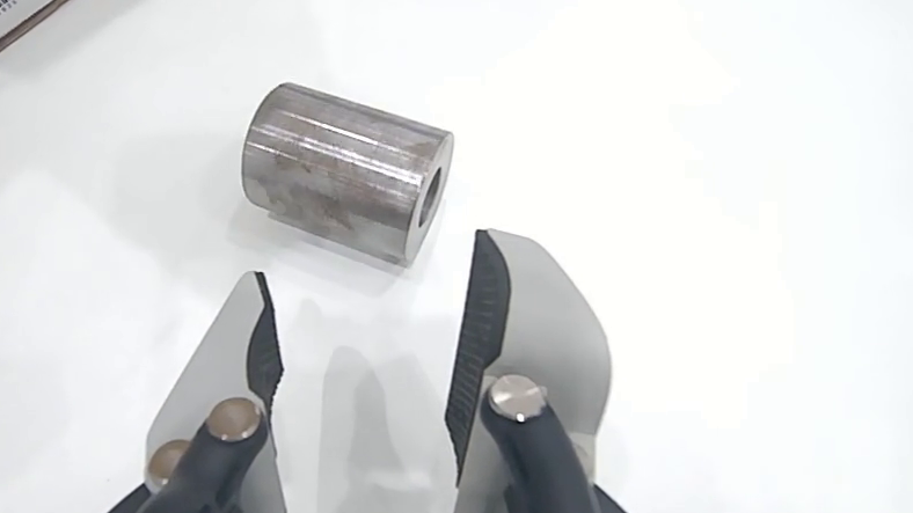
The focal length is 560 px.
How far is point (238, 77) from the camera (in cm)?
19.9
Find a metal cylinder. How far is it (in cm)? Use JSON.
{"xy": [348, 188], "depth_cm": 14.5}
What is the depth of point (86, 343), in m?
0.17
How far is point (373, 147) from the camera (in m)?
0.14
